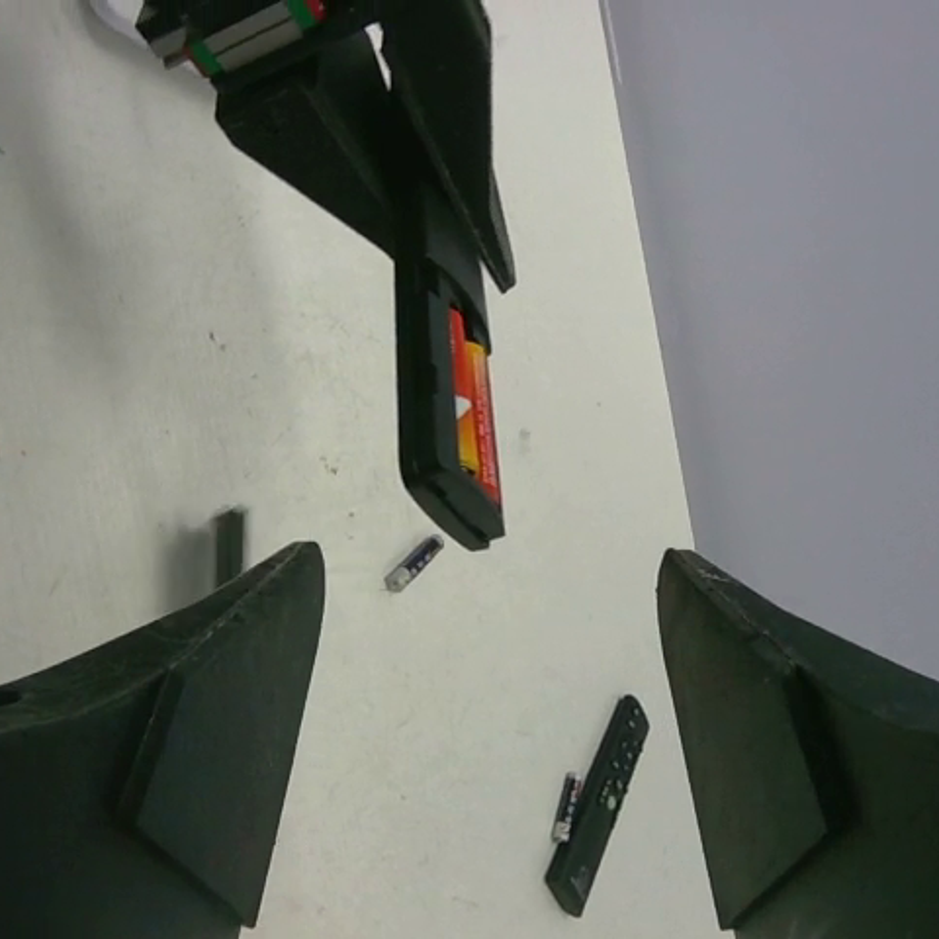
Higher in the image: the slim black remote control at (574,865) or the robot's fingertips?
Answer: the robot's fingertips
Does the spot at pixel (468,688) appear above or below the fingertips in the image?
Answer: below
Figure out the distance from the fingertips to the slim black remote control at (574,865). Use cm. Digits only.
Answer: 41
